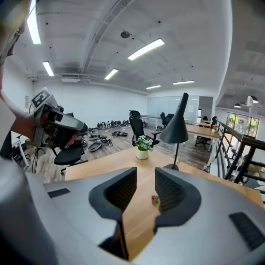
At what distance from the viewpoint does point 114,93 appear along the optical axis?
521.4 cm

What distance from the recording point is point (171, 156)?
187.2cm

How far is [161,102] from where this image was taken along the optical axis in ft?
17.631

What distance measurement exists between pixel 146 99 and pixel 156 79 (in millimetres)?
1860

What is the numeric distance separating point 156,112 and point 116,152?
4.696m

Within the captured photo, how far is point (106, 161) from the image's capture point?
0.626 m

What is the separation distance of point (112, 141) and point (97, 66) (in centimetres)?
408.4

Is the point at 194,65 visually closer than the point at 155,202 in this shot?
No

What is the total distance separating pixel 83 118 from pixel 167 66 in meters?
5.641

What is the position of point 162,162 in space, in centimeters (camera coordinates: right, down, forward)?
(23.7, 24.6, 57.9)

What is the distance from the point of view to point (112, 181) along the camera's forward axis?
6.5 centimetres

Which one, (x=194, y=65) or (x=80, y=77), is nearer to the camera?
(x=194, y=65)

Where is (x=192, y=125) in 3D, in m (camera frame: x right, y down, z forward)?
(1.864, -0.199, 1.998)

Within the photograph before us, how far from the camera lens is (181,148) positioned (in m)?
2.251

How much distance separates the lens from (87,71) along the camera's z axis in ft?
11.176

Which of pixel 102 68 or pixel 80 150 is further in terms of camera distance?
pixel 102 68

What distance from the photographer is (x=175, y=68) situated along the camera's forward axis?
3129mm
